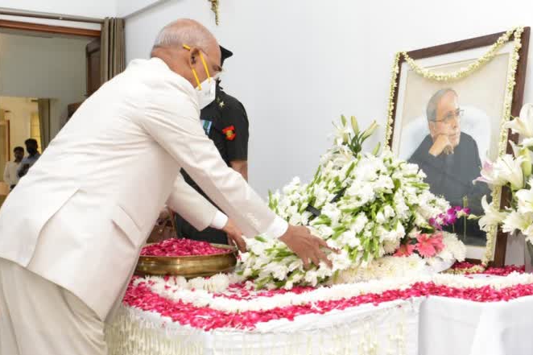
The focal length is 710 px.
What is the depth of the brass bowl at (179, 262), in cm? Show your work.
Edges: (134, 271), (236, 256)
Actual size ≈ 33.3 cm
Size in the image = √((236 - 134)² + (271 - 256)²) = 103 px
Distance from the camera = focal length × actual size / size in the image = 710 × 33.3 / 103 = 229.5 cm
